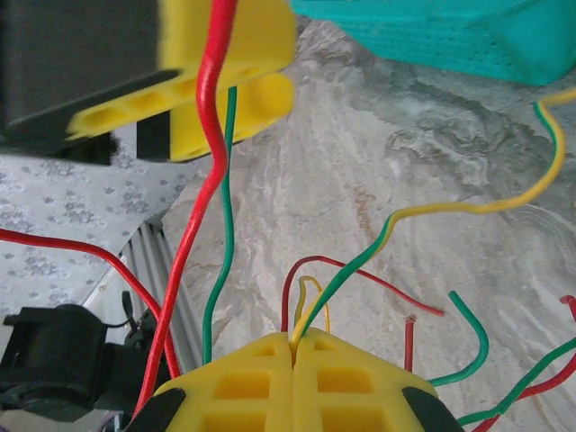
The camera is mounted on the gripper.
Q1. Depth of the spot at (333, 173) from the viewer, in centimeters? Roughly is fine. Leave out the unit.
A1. 35

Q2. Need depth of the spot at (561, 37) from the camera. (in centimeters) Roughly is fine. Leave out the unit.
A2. 20

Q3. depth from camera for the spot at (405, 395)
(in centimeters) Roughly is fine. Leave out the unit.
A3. 6

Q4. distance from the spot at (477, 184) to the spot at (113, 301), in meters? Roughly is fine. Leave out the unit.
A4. 0.54

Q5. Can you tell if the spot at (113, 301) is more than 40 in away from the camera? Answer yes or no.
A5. no

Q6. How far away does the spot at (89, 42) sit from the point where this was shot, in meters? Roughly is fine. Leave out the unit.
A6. 0.07

